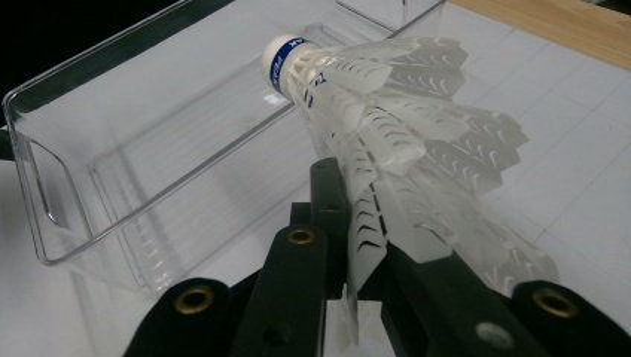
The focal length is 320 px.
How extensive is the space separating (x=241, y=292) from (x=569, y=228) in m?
0.202

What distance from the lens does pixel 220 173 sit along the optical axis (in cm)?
24.7

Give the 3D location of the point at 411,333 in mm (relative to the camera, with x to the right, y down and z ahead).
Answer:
(19, 30, 62)

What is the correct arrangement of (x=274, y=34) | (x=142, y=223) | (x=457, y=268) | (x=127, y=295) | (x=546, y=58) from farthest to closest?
(x=274, y=34) → (x=546, y=58) → (x=142, y=223) → (x=127, y=295) → (x=457, y=268)

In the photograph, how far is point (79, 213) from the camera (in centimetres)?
25.2

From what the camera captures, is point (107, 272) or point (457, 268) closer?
point (457, 268)

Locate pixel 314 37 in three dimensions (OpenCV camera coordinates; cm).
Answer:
(0.0, -14.1, 32.4)

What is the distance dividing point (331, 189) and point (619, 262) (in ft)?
0.604

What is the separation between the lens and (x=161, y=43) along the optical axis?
364 mm

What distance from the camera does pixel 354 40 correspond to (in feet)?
1.020

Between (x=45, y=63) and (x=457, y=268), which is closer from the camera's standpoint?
(x=457, y=268)

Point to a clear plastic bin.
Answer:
(149,149)

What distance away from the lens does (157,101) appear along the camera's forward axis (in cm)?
30.9

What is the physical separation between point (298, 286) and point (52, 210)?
0.290 metres

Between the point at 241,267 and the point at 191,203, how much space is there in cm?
6.7

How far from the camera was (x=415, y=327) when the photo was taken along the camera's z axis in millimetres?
61

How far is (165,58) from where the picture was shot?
0.347m

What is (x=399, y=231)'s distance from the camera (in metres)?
0.074
